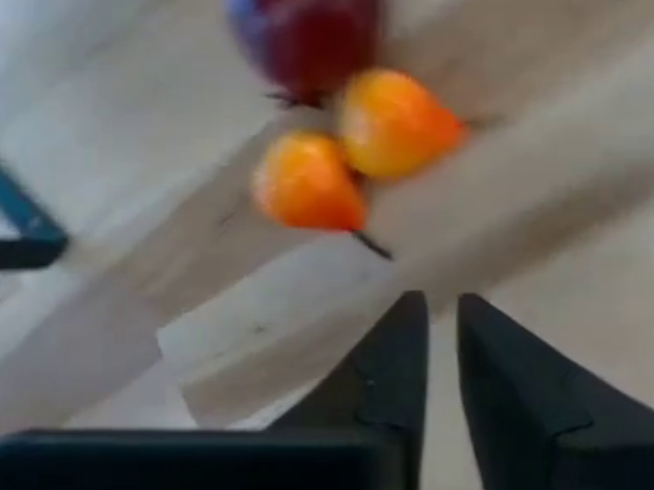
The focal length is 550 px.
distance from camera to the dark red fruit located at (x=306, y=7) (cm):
15.0
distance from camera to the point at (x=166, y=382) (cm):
21.7
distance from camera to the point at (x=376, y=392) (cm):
6.6
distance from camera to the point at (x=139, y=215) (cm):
22.0
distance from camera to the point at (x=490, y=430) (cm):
7.5
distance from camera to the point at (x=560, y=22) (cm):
16.0
